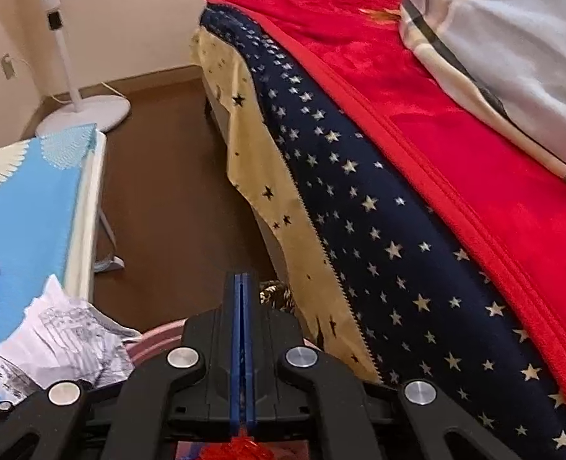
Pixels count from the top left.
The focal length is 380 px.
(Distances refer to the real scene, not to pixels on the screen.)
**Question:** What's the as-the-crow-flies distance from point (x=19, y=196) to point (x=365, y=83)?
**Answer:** About 47.0 cm.

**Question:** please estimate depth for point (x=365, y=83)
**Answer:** About 32.9 cm.

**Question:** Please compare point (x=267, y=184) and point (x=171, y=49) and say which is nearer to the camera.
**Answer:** Point (x=267, y=184).

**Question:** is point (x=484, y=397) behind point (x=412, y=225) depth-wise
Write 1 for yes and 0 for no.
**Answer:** 0

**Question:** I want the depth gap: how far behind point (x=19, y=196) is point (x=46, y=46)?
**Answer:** About 76.7 cm.

